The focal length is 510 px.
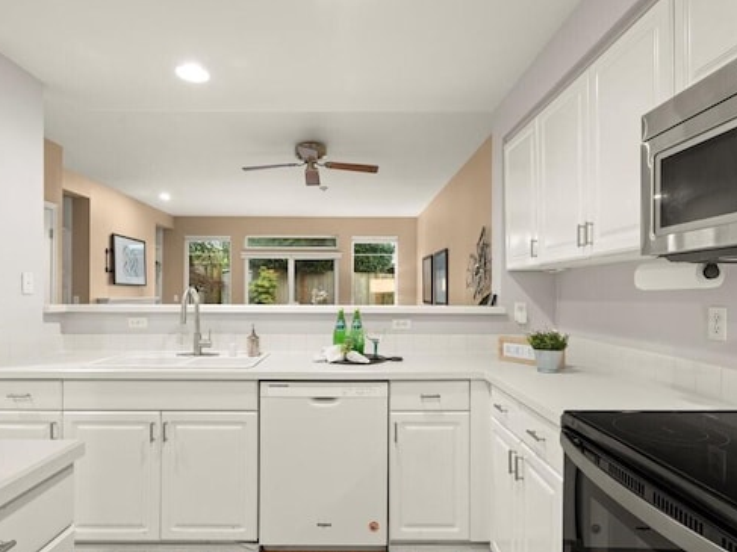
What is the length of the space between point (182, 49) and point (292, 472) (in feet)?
6.43

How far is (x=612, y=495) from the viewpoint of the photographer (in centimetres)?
105

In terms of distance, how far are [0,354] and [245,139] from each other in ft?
7.83

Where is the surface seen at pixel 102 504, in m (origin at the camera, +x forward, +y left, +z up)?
(2.18, 1.17, -1.01)

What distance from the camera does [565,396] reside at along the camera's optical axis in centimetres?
165

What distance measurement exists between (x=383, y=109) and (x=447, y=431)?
1.86 m

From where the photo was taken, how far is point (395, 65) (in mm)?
2479

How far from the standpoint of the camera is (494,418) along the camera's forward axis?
2.14m

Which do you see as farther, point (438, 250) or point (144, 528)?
point (438, 250)

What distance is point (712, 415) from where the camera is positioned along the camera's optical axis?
136 cm

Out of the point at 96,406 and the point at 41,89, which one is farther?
the point at 41,89

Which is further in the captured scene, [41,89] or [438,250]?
[438,250]

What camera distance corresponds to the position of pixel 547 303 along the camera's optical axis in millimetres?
2849

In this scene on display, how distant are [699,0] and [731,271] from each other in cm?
76

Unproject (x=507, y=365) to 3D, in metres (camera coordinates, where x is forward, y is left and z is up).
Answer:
(2.42, -0.66, -0.43)

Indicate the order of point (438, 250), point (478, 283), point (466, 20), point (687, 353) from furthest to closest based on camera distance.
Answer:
point (438, 250)
point (478, 283)
point (466, 20)
point (687, 353)

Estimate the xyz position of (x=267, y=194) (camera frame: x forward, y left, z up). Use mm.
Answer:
(6159, 1230, 984)

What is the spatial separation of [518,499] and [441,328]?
1212 mm

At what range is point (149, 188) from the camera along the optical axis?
225 inches

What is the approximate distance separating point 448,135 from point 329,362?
221 centimetres

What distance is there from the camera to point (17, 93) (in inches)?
97.1

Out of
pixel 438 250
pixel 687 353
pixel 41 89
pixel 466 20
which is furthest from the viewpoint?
pixel 438 250

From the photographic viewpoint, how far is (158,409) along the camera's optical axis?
2.20 metres
